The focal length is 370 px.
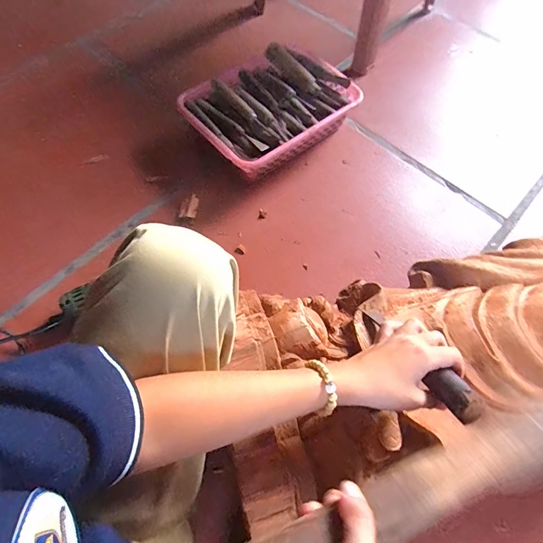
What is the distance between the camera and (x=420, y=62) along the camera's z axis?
37.27 inches

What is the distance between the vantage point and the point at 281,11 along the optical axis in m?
0.979

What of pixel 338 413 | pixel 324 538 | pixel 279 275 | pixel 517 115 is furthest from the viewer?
pixel 517 115

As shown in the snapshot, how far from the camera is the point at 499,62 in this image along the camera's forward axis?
100.9 cm

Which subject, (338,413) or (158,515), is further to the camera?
(338,413)

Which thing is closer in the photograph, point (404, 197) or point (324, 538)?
point (324, 538)

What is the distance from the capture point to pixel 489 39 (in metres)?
1.037

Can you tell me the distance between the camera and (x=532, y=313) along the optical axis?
446mm

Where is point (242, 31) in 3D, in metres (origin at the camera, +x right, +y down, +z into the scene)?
(-0.079, -0.643, 0.992)

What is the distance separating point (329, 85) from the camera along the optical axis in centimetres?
77.3

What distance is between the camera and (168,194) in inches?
28.71

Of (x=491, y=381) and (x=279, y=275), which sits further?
(x=279, y=275)

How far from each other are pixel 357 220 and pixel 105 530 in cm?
60.4

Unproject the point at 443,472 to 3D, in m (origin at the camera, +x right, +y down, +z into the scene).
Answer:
(0.123, 0.143, 0.264)

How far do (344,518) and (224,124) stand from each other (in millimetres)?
653

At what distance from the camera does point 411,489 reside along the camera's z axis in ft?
0.815

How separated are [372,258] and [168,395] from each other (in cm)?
51.2

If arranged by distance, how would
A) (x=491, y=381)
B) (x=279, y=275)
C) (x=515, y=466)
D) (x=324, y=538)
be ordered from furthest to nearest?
(x=279, y=275) > (x=491, y=381) > (x=515, y=466) > (x=324, y=538)

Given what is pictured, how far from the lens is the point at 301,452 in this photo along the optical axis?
1.129 ft

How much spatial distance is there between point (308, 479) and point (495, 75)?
1104 mm

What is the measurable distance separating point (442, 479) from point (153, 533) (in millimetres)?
219

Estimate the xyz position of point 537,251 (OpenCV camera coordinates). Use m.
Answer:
(0.366, -0.027, 0.508)

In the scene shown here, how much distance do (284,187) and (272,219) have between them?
82 mm
